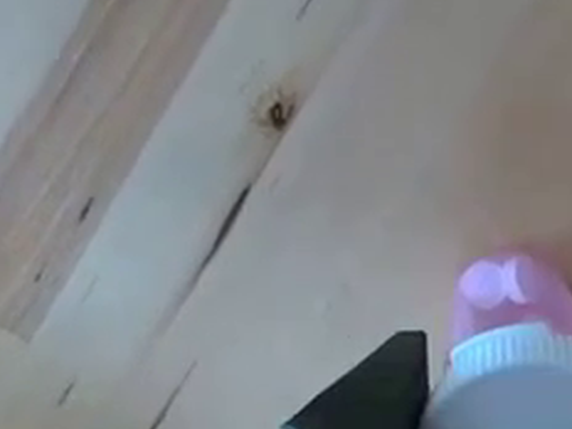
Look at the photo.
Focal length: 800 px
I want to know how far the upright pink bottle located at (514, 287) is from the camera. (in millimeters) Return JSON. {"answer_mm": 125}
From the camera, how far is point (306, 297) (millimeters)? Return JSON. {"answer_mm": 147}
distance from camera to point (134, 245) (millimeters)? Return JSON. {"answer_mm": 153}
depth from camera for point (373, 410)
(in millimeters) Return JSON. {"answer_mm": 79}
